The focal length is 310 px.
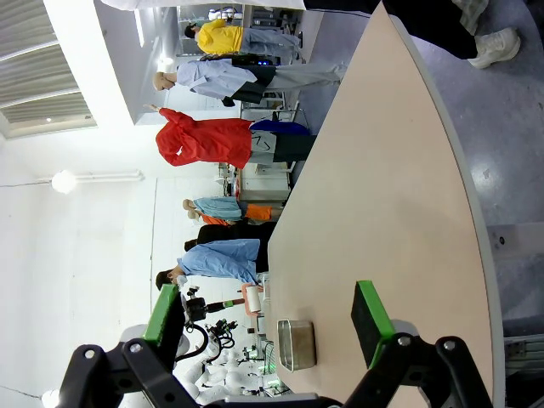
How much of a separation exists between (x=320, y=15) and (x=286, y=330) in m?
3.34

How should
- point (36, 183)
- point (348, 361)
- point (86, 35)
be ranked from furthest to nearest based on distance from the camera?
point (36, 183)
point (86, 35)
point (348, 361)

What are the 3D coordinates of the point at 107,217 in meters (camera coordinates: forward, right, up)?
(4.549, -2.721, -0.135)

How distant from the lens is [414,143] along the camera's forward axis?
0.29 meters

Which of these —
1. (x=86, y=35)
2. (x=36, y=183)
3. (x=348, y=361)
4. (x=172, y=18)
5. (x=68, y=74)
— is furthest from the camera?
(x=172, y=18)

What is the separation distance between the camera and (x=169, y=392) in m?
0.07

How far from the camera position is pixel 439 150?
0.25 m

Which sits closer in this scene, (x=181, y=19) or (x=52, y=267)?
(x=52, y=267)

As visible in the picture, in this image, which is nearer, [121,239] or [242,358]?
[242,358]

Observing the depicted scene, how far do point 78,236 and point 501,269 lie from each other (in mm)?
5274

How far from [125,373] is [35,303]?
5.41m

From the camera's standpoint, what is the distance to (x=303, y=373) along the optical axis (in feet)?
2.39

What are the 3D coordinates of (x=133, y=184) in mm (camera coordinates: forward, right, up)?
(4855, -2371, 407)

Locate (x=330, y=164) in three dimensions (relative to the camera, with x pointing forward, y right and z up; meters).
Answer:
(0.555, 0.103, 0.081)

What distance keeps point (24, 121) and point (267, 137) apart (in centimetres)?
493.0

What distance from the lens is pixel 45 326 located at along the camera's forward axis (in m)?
3.61

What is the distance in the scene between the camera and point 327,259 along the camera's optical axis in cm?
57.6

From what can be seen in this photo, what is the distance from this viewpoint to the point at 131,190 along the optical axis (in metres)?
4.80

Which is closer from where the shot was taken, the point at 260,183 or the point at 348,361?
the point at 348,361

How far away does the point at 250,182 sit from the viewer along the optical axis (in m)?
4.49

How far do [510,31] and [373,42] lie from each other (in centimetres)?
89.3

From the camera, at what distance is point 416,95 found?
0.28 metres

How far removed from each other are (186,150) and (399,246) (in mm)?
2230
